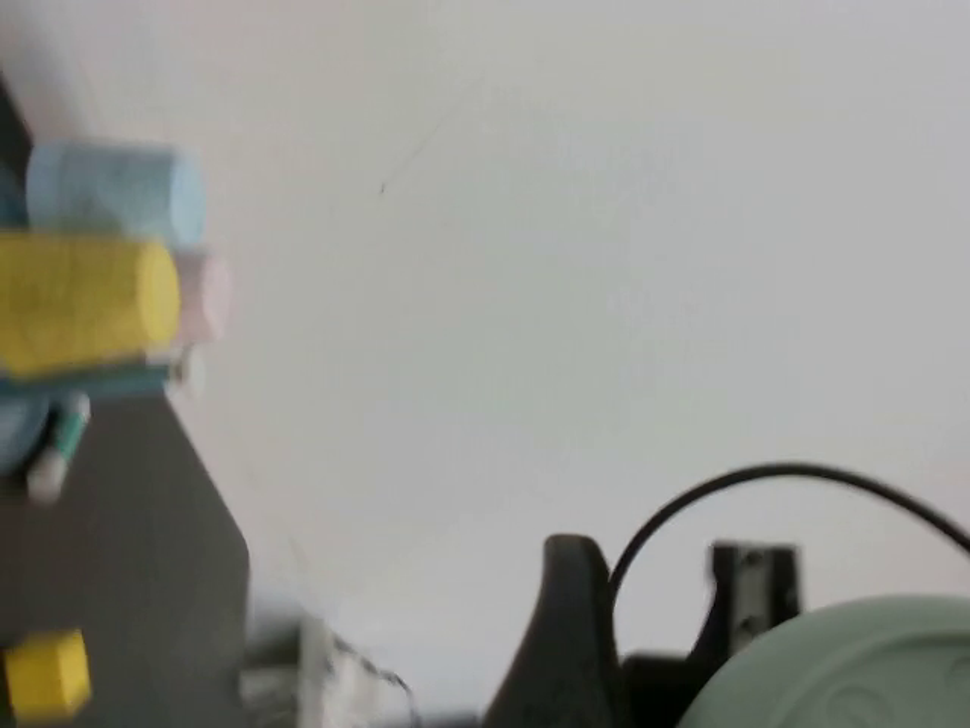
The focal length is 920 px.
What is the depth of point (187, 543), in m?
1.04
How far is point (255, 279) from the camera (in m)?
0.82
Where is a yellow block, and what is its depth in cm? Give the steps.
Location: (85, 299)
Edge pixels: (90, 237), (90, 363)
Apparent span = 363 - 237 = 126 px
True span ≈ 7.4 cm
Depth = focal length × true span / apparent span = 920 × 7.4 / 126 = 54.0 cm
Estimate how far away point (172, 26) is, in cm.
64.1
